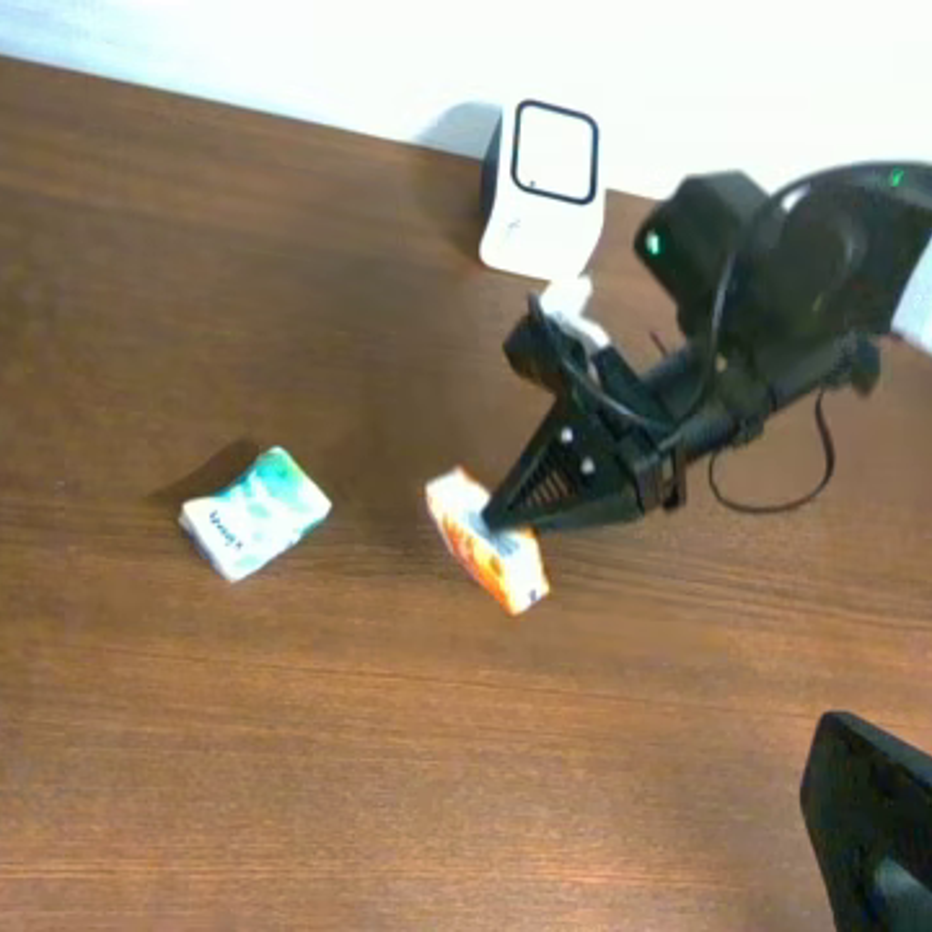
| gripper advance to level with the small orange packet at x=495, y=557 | 32.5 cm |
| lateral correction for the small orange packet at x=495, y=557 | Right |
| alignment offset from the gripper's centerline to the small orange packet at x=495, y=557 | Right by 5.3 cm, then down by 17.7 cm |
